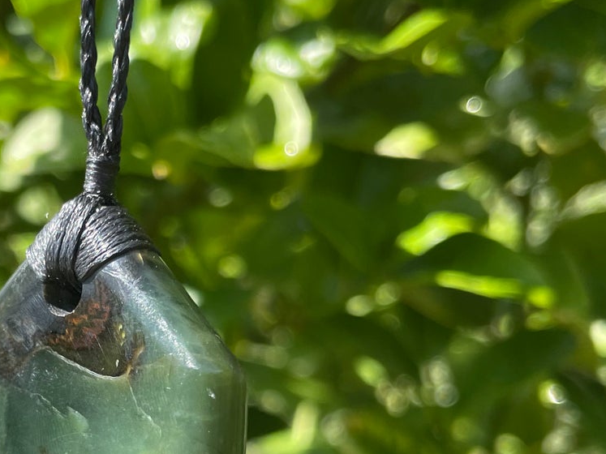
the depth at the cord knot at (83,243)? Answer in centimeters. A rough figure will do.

19 cm

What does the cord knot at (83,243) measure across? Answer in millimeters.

7 mm

